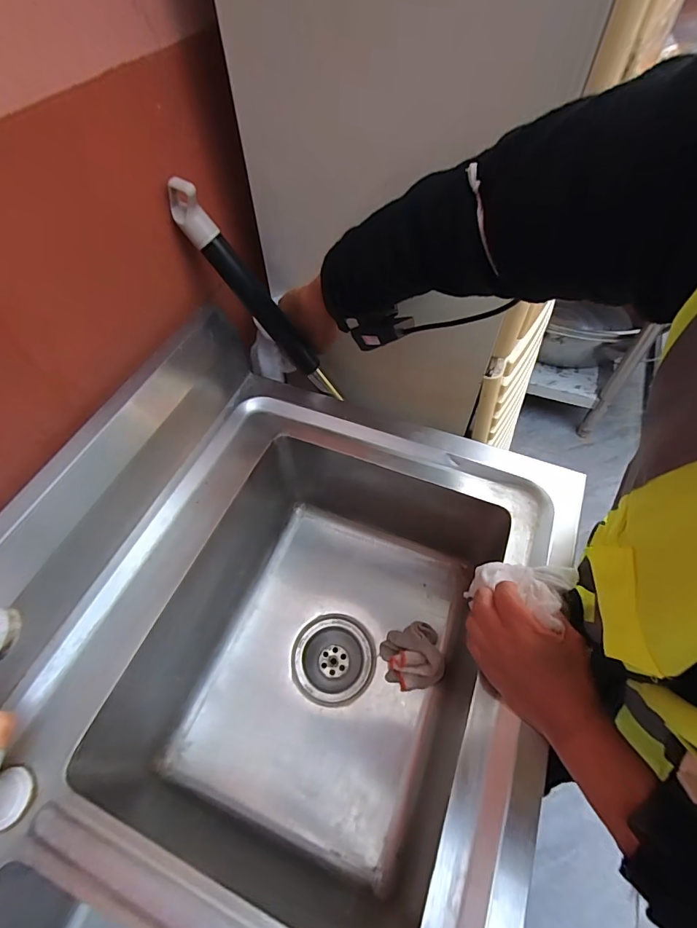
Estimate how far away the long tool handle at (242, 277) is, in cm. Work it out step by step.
Edge pixels: (169, 178), (325, 393)
Actual size ≈ 32.5 cm
Size in pixels = √((325 - 169)² + (393 - 178)²) = 266 px
Focal length ≈ 420 px
Depth = focal length · actual size / size in pixels = 420 · 32.5 / 266 = 51.3 cm
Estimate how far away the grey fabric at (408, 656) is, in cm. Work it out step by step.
Edge pixels: (413, 622), (413, 691)
Actual size ≈ 9.1 cm
Size in pixels = 691 - 622 = 69 px
Depth = focal length · actual size / size in pixels = 420 · 9.1 / 69 = 55.4 cm
